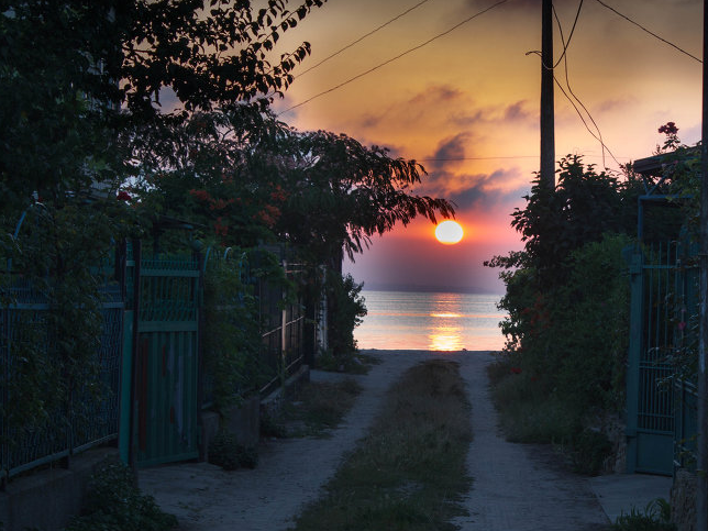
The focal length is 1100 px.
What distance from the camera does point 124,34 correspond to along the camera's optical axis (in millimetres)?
10177

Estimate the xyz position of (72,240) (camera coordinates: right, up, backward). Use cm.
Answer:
(-236, 21, -948)

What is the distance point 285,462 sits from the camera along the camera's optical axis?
1456 cm

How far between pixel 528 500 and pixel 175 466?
4.24m

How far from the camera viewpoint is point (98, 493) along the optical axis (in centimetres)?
993

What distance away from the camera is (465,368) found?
3378 cm

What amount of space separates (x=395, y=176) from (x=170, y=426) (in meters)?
18.4

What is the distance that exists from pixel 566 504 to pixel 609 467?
219cm

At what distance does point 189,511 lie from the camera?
11.1 meters

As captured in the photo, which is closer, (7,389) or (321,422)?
(7,389)

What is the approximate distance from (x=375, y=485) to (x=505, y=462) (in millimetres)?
2979

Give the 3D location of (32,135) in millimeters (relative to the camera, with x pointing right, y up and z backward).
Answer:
(-2171, 873, -7694)

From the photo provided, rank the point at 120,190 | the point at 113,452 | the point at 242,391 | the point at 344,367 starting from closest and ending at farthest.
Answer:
the point at 113,452 < the point at 120,190 < the point at 242,391 < the point at 344,367

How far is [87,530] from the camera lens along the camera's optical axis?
9.13m

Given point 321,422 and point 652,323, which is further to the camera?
point 321,422

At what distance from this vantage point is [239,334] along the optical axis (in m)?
14.5

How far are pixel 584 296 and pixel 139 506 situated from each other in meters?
9.81

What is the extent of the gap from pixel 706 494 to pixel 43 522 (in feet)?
17.1

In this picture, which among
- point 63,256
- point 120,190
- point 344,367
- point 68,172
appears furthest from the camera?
point 344,367

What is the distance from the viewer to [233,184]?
25.4 meters

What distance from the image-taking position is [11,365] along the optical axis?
8376 mm

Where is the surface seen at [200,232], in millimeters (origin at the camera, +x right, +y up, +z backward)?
(-2514, 534, -18424)

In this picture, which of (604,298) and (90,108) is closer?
(90,108)
